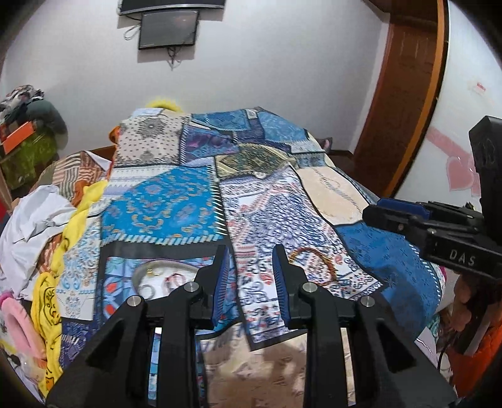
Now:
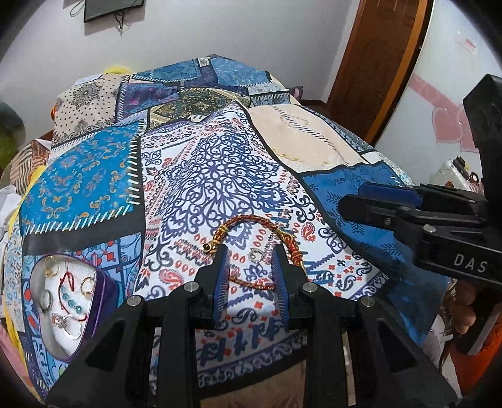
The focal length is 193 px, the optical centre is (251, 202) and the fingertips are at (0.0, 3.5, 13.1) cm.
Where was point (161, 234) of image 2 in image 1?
[258, 254]
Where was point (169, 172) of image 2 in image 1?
[248, 216]
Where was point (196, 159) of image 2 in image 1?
[272, 211]
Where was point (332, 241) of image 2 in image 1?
[351, 265]
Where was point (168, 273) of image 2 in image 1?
[264, 275]
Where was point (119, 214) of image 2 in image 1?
[211, 240]
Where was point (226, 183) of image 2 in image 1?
[294, 228]
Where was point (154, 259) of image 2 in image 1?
[255, 267]
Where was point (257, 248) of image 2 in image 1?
[311, 265]
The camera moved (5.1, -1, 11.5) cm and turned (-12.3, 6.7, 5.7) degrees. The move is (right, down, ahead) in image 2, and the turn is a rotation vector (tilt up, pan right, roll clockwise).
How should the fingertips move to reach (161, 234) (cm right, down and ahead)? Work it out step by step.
Same point in image 1: (258, 254)
Lens distortion: too large to triangulate
Depth ≈ 13.0 cm
Right of the camera ≈ -6.6 cm
Down from the camera ≈ 2.4 cm
From the fingertips = (right, down, depth) - fingertips = (-6.6, 2.4, 13.0) - (0.0, 3.5, 13.1) = (-6.6, -1.1, -0.1) cm
Between the fingers? no
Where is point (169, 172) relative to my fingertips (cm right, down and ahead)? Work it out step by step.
Same point in image 1: (248, 216)
Lens distortion: too large to triangulate
Depth ≈ 20.4 cm
Right of the camera ≈ -9.4 cm
Down from the camera ≈ -3.4 cm
From the fingertips = (right, down, depth) - fingertips = (-9.4, -3.4, 20.4) - (0.0, 3.5, 13.1) = (-9.4, -6.9, 7.3) cm
Between the fingers? no
